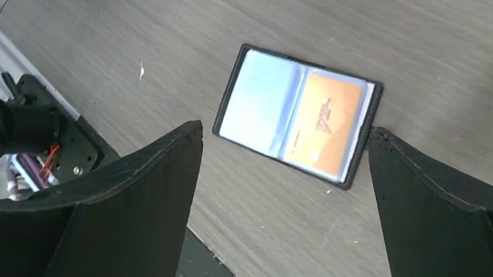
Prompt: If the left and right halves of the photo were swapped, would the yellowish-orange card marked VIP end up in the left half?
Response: yes

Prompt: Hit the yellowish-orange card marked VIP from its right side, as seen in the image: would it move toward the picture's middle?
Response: yes

